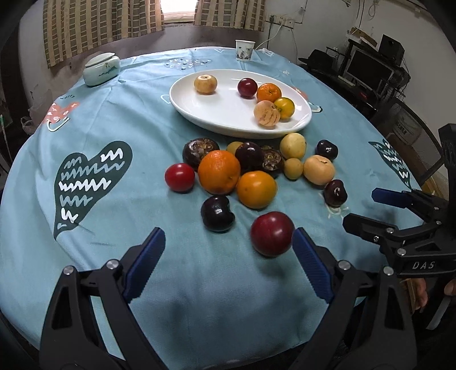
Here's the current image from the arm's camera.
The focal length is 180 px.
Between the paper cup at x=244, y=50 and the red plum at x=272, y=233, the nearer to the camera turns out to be the red plum.
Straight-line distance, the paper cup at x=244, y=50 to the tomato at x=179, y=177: 57.6 cm.
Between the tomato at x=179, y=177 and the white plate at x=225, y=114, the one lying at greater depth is the white plate.
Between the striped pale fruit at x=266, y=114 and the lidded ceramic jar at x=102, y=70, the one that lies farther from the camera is the lidded ceramic jar.
